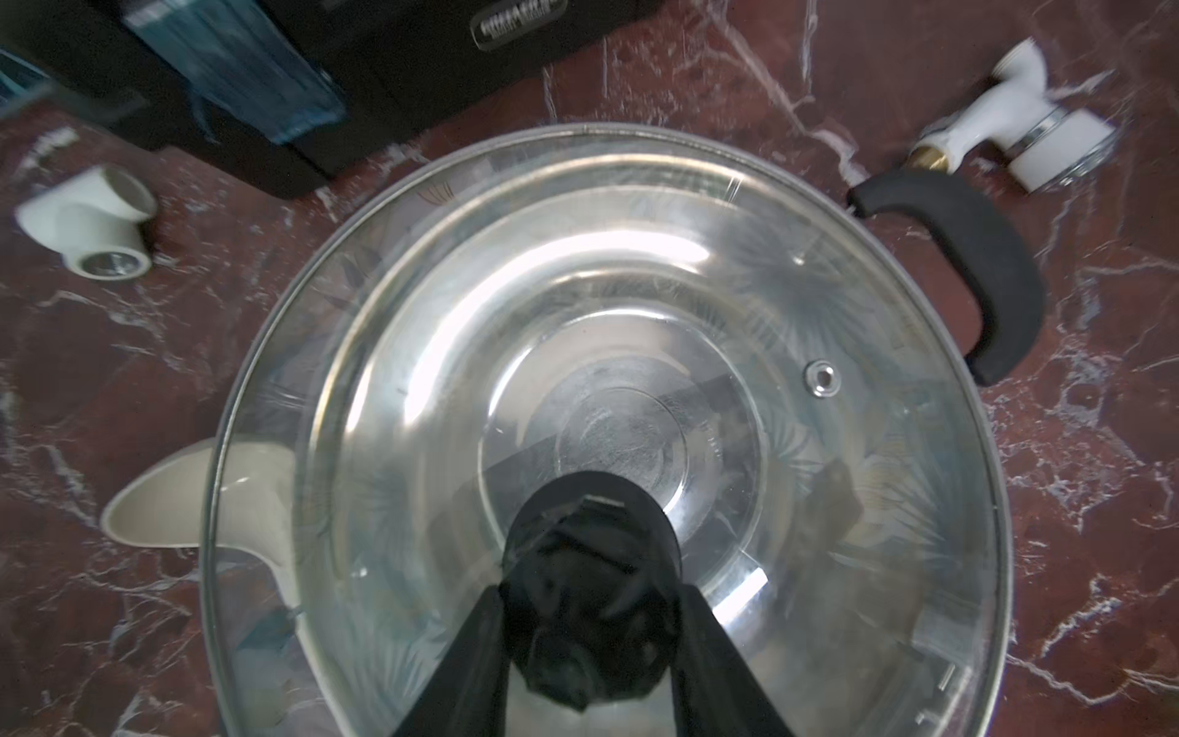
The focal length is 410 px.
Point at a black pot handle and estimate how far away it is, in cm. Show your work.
Position in the image: (980, 244)
Edges: (898, 169), (1028, 351)
Size in pixels = √((1028 − 898)² + (351 − 169)²) = 224 px
Physical size ≈ 7.9 cm
Depth = focal length × physical size / size in pixels = 410 × 7.9 / 224 = 14.5 cm
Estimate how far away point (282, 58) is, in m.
0.191
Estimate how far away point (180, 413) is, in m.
0.293
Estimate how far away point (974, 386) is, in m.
0.146
